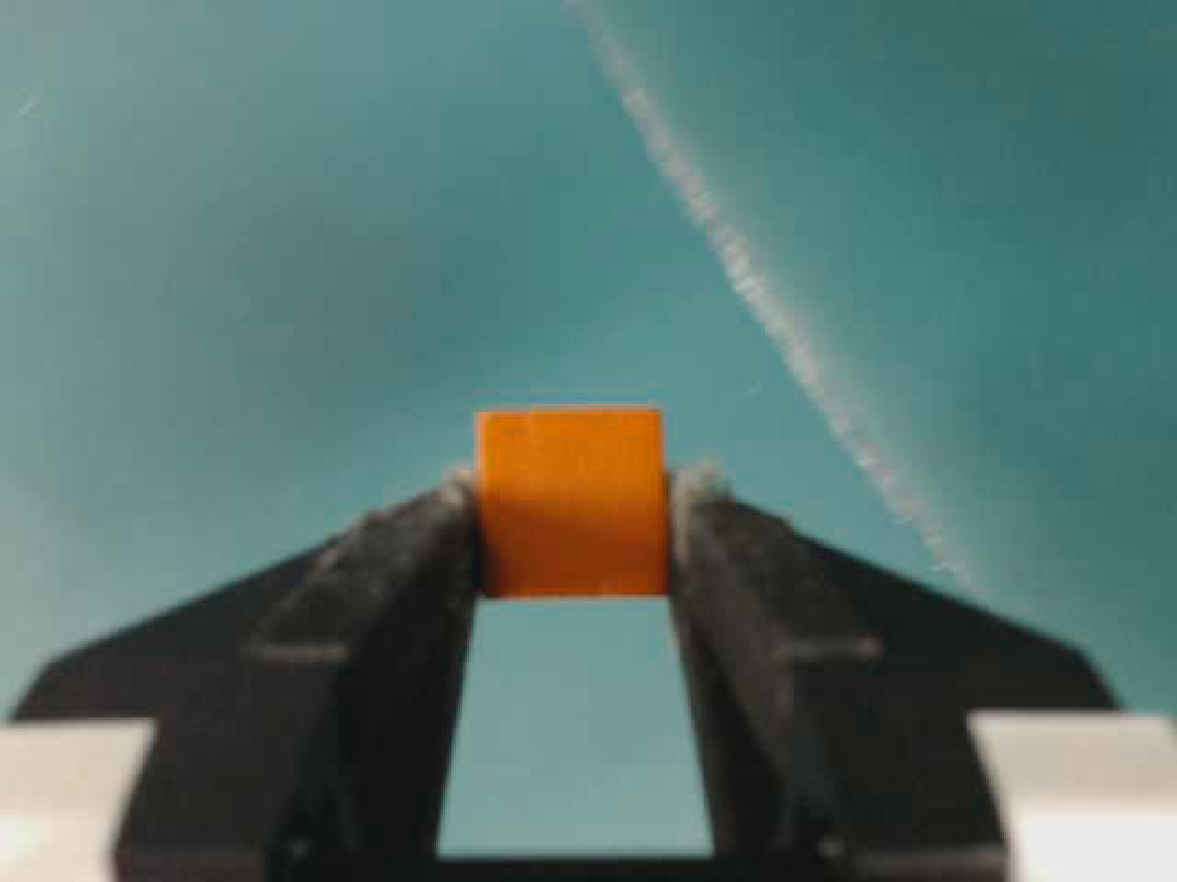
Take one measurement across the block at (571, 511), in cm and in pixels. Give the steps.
Real size ≈ 2.4 cm
Edges: (571, 408), (571, 598)
Size in the image = 598 − 408 = 190 px
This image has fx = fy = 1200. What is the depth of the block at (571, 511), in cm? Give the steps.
Distance from the camera = focal length × real size ÷ size in the image = 1200 × 2.4 ÷ 190 = 15.2 cm
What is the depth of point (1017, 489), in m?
0.304
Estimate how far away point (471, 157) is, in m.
0.337
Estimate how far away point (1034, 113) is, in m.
0.308
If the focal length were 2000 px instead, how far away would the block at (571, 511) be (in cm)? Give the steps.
Distance from the camera = focal length × real size ÷ size in the image = 2000 × 2.4 ÷ 190 = 25.3 cm
